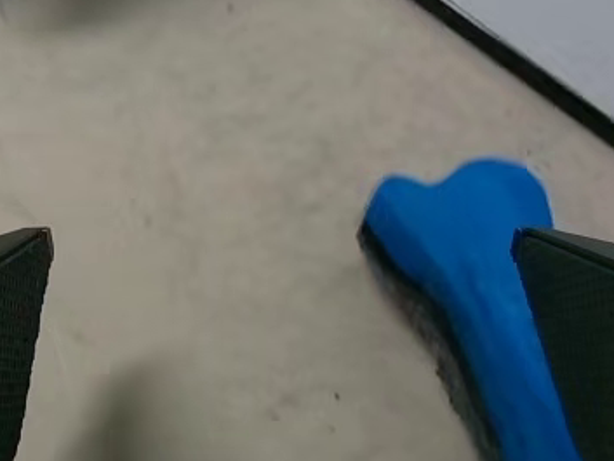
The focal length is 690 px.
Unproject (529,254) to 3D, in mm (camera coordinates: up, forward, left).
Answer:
(-3, 102, -31)

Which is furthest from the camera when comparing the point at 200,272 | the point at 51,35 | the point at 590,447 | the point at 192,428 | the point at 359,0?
the point at 359,0

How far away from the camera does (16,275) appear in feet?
0.275

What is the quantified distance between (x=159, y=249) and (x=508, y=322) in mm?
69

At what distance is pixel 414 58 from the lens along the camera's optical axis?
20.1 cm

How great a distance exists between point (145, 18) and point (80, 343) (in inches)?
4.15

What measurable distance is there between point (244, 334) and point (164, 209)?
35 millimetres

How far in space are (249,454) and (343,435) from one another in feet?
0.058

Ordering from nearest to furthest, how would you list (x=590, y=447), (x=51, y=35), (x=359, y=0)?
(x=590, y=447) < (x=51, y=35) < (x=359, y=0)

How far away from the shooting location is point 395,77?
194mm

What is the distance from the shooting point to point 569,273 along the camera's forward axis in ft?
0.304

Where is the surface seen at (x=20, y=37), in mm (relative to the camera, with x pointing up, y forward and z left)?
(53, 176, 78)

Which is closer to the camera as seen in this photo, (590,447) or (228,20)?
(590,447)

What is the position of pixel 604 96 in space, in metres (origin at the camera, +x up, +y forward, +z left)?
(0.035, 0.186, -0.076)

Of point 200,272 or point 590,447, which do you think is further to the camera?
point 200,272

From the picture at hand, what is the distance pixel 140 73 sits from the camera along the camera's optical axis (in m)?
0.176

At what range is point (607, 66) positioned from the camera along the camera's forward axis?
0.597ft

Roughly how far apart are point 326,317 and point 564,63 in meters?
0.100

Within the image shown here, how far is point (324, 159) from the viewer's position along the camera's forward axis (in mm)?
170

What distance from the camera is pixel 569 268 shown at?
0.304ft

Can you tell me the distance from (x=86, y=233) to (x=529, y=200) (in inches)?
3.61

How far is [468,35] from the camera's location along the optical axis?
20.8 cm

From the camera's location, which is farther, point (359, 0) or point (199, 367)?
point (359, 0)
